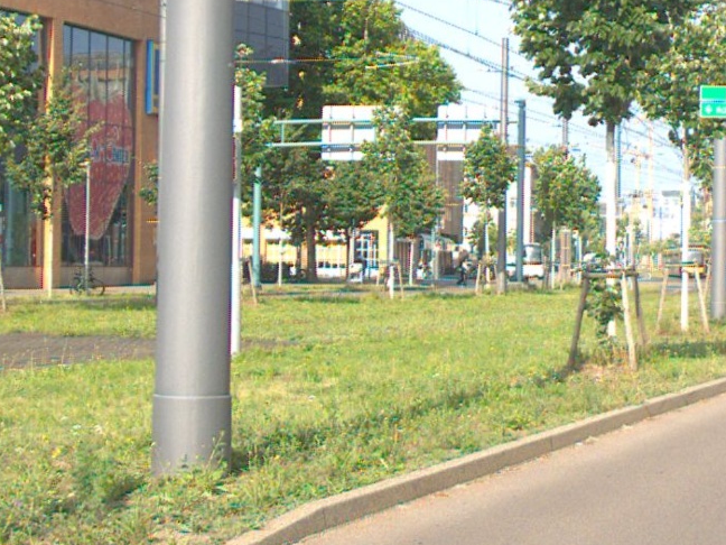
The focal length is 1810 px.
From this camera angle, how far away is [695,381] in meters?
18.6

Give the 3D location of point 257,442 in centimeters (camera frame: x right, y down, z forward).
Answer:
(-74, 113, 1281)

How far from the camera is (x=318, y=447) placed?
12.3 m

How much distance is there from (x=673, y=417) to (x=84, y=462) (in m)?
6.73

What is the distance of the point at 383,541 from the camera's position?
9294 millimetres

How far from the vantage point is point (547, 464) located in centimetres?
1251

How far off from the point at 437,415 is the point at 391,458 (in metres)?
3.13

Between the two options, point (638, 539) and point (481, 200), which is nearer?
point (638, 539)

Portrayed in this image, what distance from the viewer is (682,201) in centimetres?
3105

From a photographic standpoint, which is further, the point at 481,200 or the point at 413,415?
the point at 481,200

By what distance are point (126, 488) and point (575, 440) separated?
4.51 m

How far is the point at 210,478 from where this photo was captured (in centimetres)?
1054

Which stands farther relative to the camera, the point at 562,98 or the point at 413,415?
the point at 562,98

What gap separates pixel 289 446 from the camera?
11.8 meters

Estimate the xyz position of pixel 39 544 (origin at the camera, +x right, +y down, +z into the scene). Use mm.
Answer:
(-1557, 1253, 8920)

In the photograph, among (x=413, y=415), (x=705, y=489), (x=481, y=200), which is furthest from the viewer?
(x=481, y=200)

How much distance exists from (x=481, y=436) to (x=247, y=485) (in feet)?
9.53

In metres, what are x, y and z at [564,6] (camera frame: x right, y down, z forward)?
(2.21, -2.79, 19.74)

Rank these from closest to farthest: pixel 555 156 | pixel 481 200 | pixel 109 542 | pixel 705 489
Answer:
1. pixel 109 542
2. pixel 705 489
3. pixel 481 200
4. pixel 555 156

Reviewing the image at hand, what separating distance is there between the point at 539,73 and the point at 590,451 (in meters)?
7.55

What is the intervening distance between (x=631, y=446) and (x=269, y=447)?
3036 millimetres

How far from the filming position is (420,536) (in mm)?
9522

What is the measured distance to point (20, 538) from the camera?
8896mm
